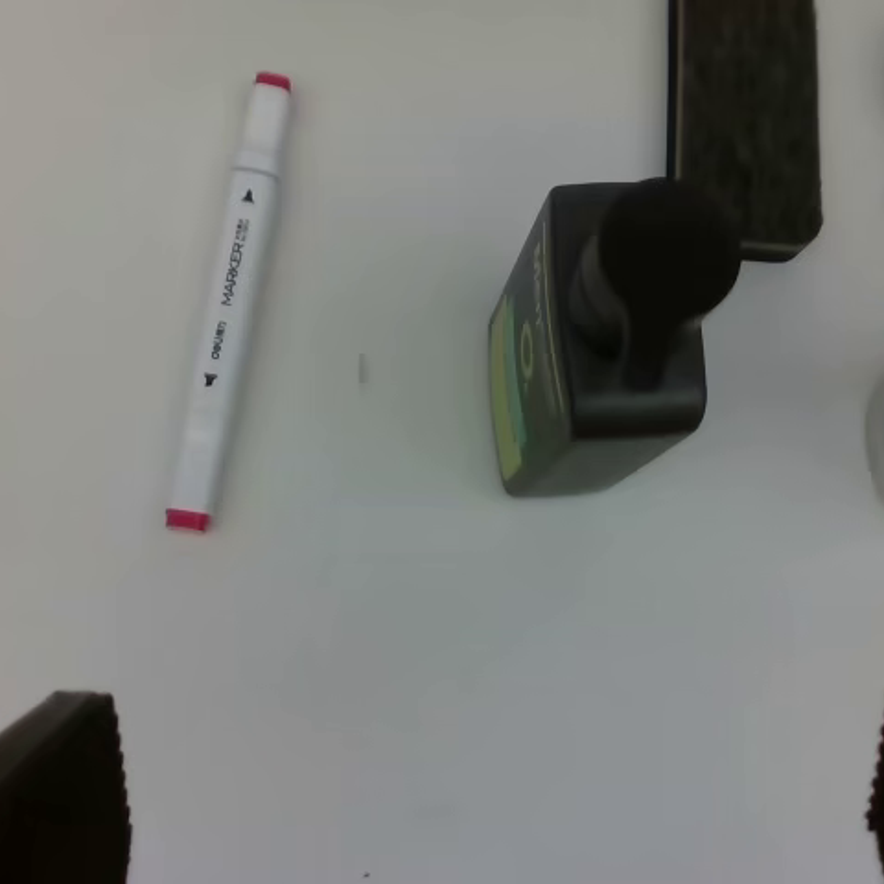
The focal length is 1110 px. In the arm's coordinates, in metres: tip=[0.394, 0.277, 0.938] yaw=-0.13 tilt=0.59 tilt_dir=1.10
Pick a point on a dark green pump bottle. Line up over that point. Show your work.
Dark green pump bottle: at (606, 341)
Where the gripper would land: (318, 657)
Gap right in the picture: about 0.054 m
Gap up in the picture: about 0.074 m
Picture right, in the arm's axes = (cos(yaw), sin(yaw)) = (cos(-0.13), sin(-0.13)) = (0.992, -0.130)
Picture up, in the arm's axes = (-sin(yaw), cos(yaw)) = (0.130, 0.992)
Move = gap right * picture right + gap up * picture up = 0.054 * (0.992, -0.130) + 0.074 * (0.130, 0.992) = (0.063, 0.066) m
New position = tip + move = (0.394, 0.277) + (0.063, 0.066) = (0.457, 0.343) m
Distance to move = sqrt(0.063^2 + 0.066^2) = 0.091 m
Lined up before moving (within 0.02 m)? 0.091 >= 0.02, so no
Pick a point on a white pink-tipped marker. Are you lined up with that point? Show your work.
White pink-tipped marker: at (227, 302)
Where the gripper would land: (318, 657)
Gap right in the picture: about -0.031 m
Gap up in the picture: about 0.111 m
Picture right, in the arm's axes = (cos(yaw), sin(yaw)) = (cos(-0.13), sin(-0.13)) = (0.992, -0.130)
Picture up, in the arm's axes = (-sin(yaw), cos(yaw)) = (0.130, 0.992)
Move = gap right * picture right + gap up * picture up = -0.031 * (0.992, -0.130) + 0.111 * (0.130, 0.992) = (-0.016, 0.114) m
New position = tip + move = (0.394, 0.277) + (-0.016, 0.114) = (0.378, 0.391) m
Distance to move = sqrt((-0.016)^2 + 0.114^2) = 0.115 m
Lined up (within 0.02 m)? 0.115 >= 0.02, so no
